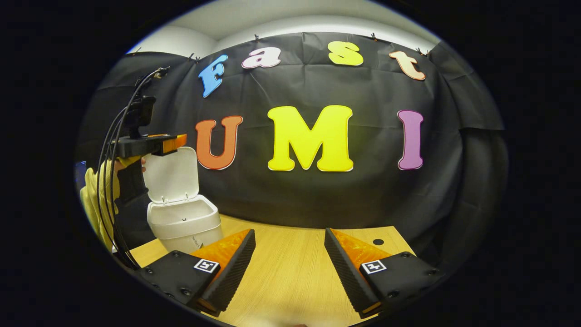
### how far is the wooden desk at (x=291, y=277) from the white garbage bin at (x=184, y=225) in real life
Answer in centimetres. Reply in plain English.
Roughly 36.8 centimetres in a straight line.

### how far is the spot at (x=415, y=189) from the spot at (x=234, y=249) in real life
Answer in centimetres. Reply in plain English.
Roughly 74.1 centimetres in a straight line.

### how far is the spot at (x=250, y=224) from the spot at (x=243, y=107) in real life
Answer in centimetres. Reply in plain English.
Roughly 68.9 centimetres in a straight line.

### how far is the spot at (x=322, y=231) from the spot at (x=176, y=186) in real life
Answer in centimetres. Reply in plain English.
Roughly 66.1 centimetres in a straight line.

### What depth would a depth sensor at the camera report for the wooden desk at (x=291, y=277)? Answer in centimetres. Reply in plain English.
About 34.3 centimetres from the camera.

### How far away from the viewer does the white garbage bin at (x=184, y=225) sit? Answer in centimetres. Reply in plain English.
Maybe 25.0 centimetres.

